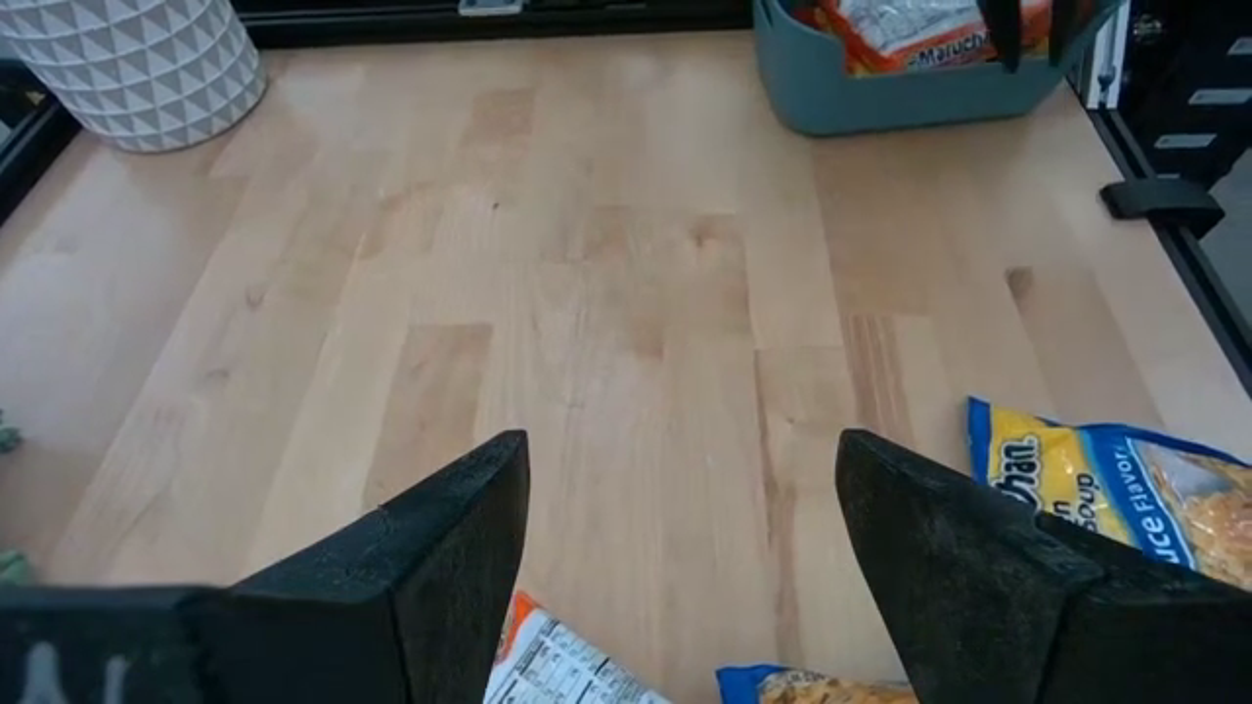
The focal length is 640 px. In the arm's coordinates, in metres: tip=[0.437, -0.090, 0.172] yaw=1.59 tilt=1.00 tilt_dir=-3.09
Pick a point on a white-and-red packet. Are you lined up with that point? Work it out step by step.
White-and-red packet: at (564, 667)
Going straight down, the gripper lands at: (677, 671)
Offset right in the picture ≈ -0.040 m
Offset up in the picture ≈ -0.004 m
Picture right, in the arm's axes = (cos(yaw), sin(yaw)) = (cos(1.59), sin(1.59)) = (-0.019, 1.000)
Picture up, in the arm's axes = (-sin(yaw), cos(yaw)) = (-1.000, -0.019)
Move = offset right × picture right + offset up × picture up = -0.040 × (-0.019, 1.000) + (-0.004) × (-1.000, -0.019) = (0.005, -0.040) m
New position = tip + move = (0.437, -0.090) + (0.005, -0.040) = (0.442, -0.130) m
Length of the move = √(0.005² + (-0.040)²) = 0.040 m
Lined up (within 0.02 m)? 0.040 ≥ 0.02, so no
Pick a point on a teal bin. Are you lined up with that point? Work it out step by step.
Teal bin: at (920, 88)
Going straight down, the gripper lands at: (677, 671)
Offset right in the picture ≈ 0.158 m
Offset up in the picture ≈ 0.307 m
Picture right, in the arm's axes = (cos(yaw), sin(yaw)) = (cos(1.59), sin(1.59)) = (-0.019, 1.000)
Picture up, in the arm's axes = (-sin(yaw), cos(yaw)) = (-1.000, -0.019)
Move = offset right × picture right + offset up × picture up = 0.158 × (-0.019, 1.000) + 0.307 × (-1.000, -0.019) = (-0.310, 0.152) m
New position = tip + move = (0.437, -0.090) + (-0.310, 0.152) = (0.127, 0.062) m
Length of the move = √((-0.310)² + 0.152²) = 0.345 m
Lined up (within 0.02 m)? 0.345 ≥ 0.02, so no
